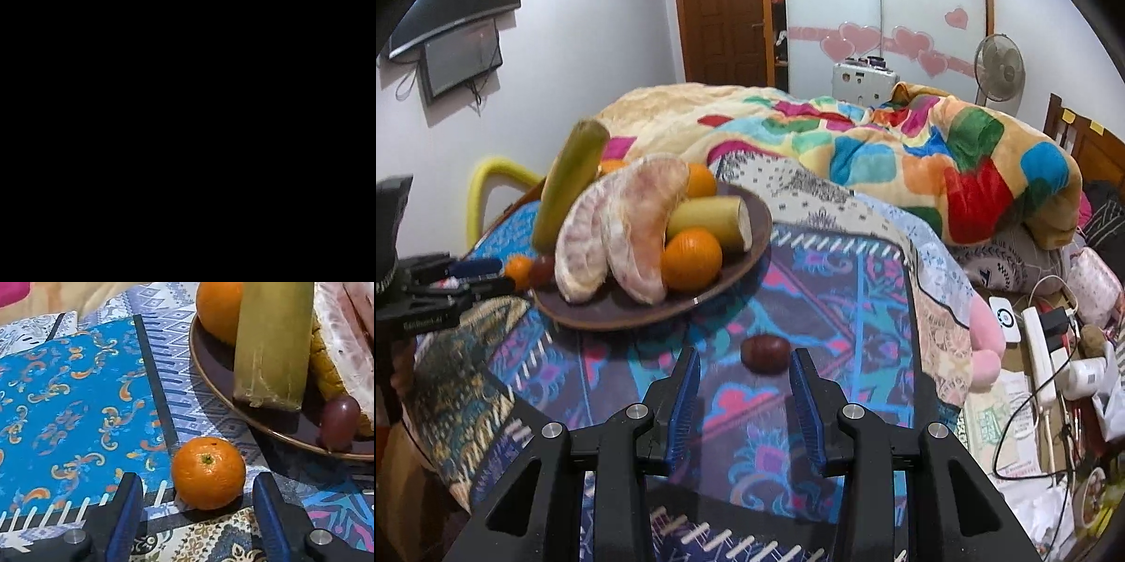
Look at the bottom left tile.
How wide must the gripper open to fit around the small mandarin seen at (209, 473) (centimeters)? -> 3.2
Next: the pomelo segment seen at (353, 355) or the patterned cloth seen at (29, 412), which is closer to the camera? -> pomelo segment
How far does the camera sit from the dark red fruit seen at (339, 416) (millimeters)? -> 124
